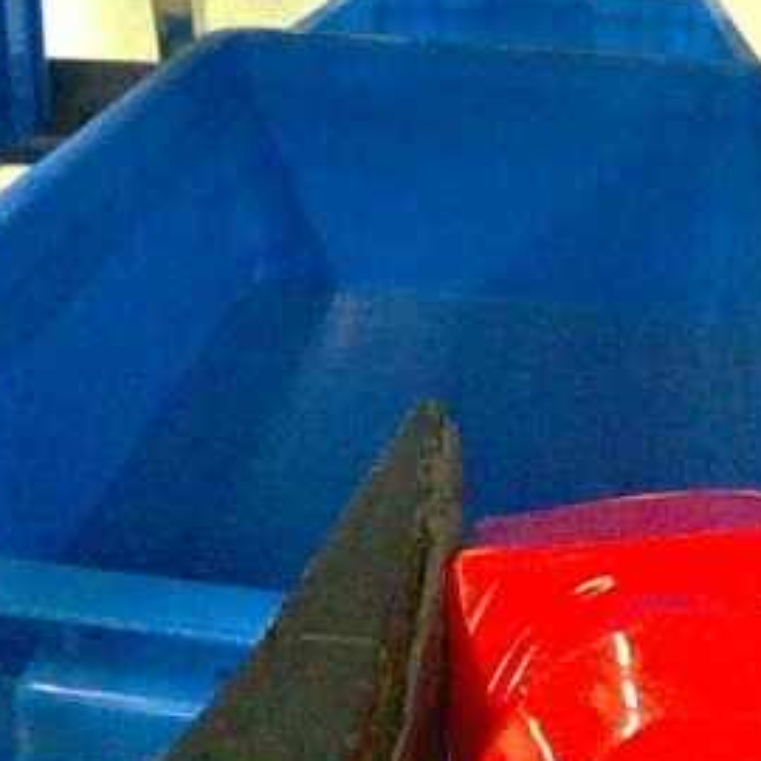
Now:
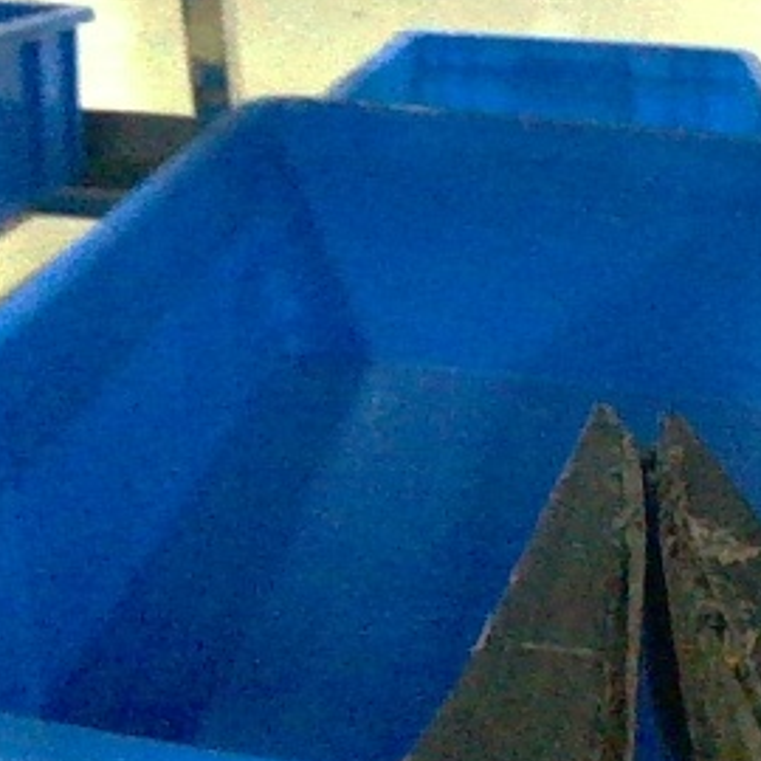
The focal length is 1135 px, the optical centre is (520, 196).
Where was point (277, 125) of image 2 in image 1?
[240, 55]
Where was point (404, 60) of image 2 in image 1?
[366, 0]
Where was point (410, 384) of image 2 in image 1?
[375, 307]
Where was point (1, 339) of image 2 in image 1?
out of view
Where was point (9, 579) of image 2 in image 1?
out of view
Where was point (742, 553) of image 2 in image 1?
on the gripper
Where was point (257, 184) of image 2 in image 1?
[221, 112]
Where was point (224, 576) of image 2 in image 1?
[196, 483]
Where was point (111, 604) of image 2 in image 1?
[87, 508]
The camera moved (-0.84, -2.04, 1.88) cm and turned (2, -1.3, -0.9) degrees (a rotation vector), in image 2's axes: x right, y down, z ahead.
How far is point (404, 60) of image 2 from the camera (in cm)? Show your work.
Same point in image 1: (366, 0)
Lens distortion: small
Corrected for the turn = (366, 0) rotated by (-2, 1.3, 0.9) degrees = (396, 39)
Parallax in y = 39 − 60 = -21 px
Pixels from centre = 39 − 196 = -157 px
Depth = (focal length × move down − pixels from centre × move ahead) ÷ parallax = (1135 × (-2.04) − (-157) × 1.88) ÷ (-21) = (-2315.4 − (-295.16)) ÷ (-21) = -2020.24 ÷ (-21) = 96.2 cm
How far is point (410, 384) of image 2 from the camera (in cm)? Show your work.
Same point in image 1: (375, 307)
Lens distortion: small
Corrected for the turn = (375, 307) rotated by (-2, 1.3, 0.9) degrees = (399, 345)
Parallax in y = 345 − 384 = -39 px
Pixels from centre = 345 − 196 = 149 px
Depth = (focal length × move down − pixels from centre × move ahead) ÷ parallax = (1135 × (-2.04) − 149 × 1.88) ÷ (-39) = (-2315.4 − 280.12) ÷ (-39) = -2595.52 ÷ (-39) = 66.6 cm
